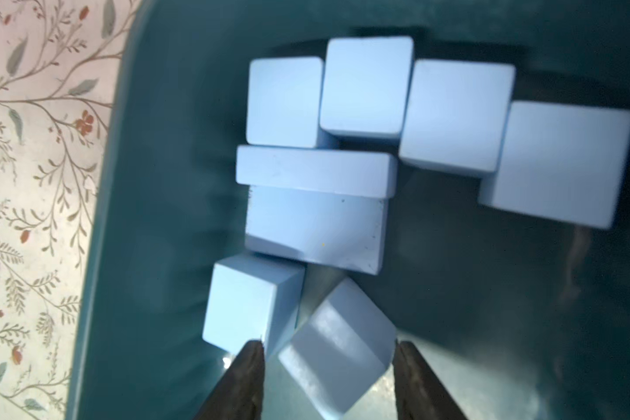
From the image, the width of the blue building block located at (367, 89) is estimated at 3 centimetres.
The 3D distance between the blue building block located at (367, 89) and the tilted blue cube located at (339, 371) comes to 9 centimetres.
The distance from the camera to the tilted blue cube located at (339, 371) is 10 centimetres.
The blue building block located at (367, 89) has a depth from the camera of 10 centimetres.
